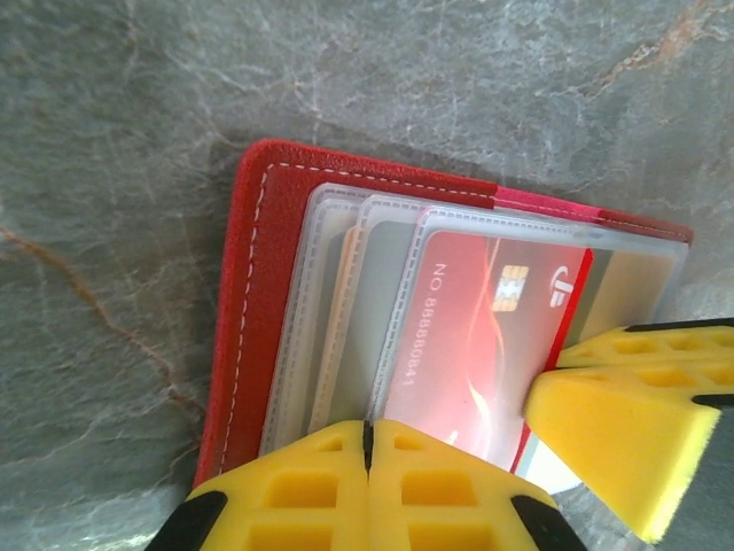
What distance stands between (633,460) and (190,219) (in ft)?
0.35

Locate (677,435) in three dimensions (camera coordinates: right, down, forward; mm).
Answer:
(65, 33, 93)

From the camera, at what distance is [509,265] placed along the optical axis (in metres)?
0.10

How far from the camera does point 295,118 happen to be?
74 millimetres

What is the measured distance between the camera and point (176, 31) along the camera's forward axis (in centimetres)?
6.2

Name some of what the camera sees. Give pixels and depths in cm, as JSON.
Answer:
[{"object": "red credit card", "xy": [492, 328], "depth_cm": 10.5}]

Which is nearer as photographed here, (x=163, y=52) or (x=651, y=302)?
(x=163, y=52)

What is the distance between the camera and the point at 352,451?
0.250 feet

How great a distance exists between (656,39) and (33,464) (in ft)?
0.53

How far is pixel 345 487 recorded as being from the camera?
65 mm

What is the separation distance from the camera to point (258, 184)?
7.1 cm

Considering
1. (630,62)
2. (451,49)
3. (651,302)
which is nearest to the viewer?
(451,49)

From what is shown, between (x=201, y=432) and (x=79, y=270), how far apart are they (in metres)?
0.04

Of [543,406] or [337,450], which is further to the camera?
[543,406]

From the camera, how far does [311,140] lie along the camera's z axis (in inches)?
3.04

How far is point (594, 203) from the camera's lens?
4.94 inches

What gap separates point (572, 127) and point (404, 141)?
0.05 meters

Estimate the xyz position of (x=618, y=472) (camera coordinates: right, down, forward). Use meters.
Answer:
(0.059, 0.045, 0.103)
